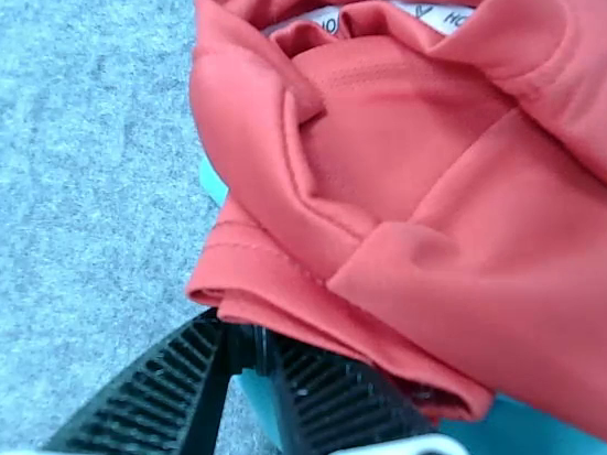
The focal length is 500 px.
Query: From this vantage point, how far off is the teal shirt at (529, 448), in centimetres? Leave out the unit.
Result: 12.0
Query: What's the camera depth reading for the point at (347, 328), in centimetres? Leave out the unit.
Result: 9.3
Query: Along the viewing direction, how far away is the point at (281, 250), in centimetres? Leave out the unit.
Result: 9.8
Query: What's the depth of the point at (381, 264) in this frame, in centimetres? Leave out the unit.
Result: 8.3
